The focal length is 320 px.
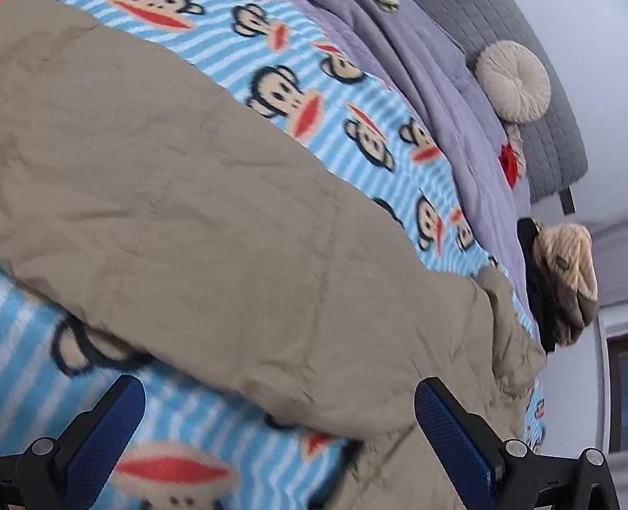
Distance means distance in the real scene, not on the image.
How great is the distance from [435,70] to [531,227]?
1.878ft

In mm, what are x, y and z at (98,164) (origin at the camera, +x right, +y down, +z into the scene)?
(-89, -41, 112)

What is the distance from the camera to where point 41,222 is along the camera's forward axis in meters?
0.091

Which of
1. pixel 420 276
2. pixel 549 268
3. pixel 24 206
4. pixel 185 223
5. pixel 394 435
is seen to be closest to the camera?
pixel 24 206

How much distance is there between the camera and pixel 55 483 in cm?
4.2

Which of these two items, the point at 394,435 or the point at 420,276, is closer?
the point at 394,435

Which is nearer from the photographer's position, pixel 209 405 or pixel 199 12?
pixel 209 405

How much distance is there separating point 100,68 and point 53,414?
0.546 feet

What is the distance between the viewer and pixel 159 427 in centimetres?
12.1

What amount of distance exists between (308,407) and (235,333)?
0.187 ft

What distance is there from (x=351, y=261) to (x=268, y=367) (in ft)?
0.291

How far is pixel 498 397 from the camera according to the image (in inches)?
15.28

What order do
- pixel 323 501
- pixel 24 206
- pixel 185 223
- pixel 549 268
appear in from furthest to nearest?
pixel 549 268 > pixel 323 501 > pixel 185 223 > pixel 24 206

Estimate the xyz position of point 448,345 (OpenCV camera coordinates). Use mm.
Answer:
(124, 79, 269)

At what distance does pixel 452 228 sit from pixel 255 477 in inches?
15.36

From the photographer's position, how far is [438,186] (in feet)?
1.380

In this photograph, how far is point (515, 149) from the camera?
3.919ft

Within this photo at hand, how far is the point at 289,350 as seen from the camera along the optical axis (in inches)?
6.09

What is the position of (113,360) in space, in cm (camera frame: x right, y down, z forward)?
(-8.6, 4.5, 11.5)

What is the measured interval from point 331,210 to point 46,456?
0.635 feet

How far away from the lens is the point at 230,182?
0.157 metres

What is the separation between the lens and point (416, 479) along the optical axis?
0.203 metres

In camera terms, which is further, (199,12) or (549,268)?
(549,268)
